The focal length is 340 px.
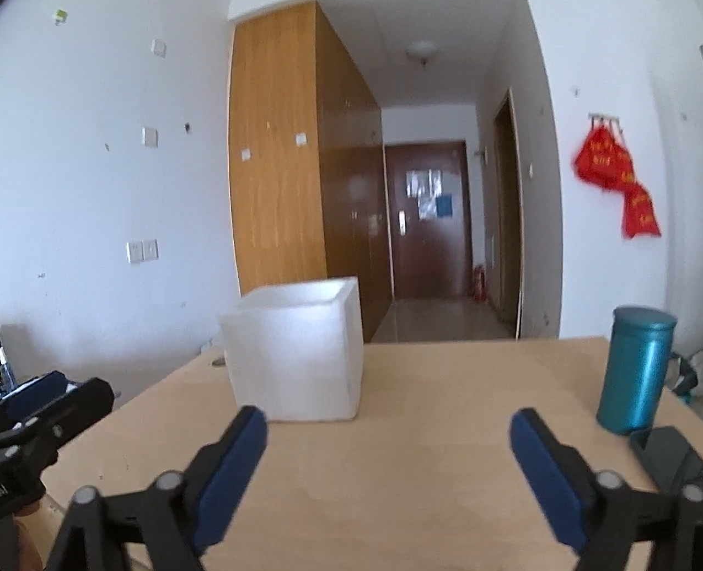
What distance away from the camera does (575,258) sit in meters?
1.44

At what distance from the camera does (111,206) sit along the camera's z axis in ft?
3.54

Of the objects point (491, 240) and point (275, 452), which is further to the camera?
point (491, 240)

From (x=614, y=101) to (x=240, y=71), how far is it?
219.5 centimetres

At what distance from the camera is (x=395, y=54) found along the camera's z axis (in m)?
2.46

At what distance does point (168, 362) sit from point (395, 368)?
1241 millimetres

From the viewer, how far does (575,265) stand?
56.77 inches

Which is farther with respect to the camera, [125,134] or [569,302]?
[569,302]

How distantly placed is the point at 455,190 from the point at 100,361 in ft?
13.02

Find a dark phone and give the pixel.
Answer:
[681,468]

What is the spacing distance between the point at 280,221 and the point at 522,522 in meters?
1.86

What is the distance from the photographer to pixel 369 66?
269.1 cm

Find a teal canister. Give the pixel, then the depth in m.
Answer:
(635, 370), 0.264 m

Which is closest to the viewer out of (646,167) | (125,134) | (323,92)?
(125,134)

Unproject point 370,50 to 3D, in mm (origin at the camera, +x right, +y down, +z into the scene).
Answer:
(98, -2025, 2394)

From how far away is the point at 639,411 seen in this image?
0.855ft

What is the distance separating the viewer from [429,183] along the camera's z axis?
400.9cm

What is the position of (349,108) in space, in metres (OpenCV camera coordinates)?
(-0.045, -1.418, 2.440)

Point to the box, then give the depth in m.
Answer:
(296, 353), 0.392 m

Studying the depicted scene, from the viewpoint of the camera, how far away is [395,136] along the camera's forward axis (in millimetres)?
3998
